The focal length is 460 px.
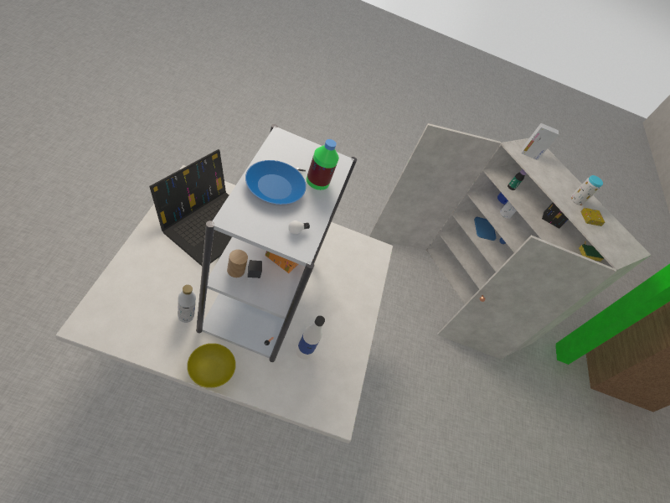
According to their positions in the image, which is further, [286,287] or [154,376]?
[154,376]

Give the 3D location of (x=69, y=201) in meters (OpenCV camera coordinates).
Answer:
(-1.432, -0.268, 2.492)

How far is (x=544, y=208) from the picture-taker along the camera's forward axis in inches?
94.72

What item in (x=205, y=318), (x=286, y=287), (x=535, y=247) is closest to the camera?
(x=286, y=287)

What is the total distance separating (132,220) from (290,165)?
1.568 m

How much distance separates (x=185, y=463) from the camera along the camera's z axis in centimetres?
189.7

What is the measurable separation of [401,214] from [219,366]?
1575 mm

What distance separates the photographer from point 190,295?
147.0cm

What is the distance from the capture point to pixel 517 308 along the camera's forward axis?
90.43 inches

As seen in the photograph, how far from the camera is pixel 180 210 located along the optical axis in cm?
178.3

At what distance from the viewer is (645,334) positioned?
2.447 m

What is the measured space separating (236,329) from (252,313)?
0.082m

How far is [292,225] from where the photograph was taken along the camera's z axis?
3.841ft

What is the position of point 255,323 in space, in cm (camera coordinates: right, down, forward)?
(-27.8, 25.2, 162.7)

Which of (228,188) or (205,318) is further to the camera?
(228,188)

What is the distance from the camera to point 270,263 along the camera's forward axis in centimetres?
145.8

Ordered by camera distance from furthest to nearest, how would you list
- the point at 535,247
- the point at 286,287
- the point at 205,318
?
the point at 535,247 > the point at 205,318 > the point at 286,287

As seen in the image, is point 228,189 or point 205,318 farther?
point 228,189

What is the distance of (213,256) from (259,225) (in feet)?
2.069

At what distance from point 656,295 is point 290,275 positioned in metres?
1.828

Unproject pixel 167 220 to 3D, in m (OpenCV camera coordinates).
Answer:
(-0.632, -0.116, 1.751)

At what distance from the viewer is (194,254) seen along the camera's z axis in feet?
5.677

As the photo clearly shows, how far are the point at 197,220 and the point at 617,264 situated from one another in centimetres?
178.1
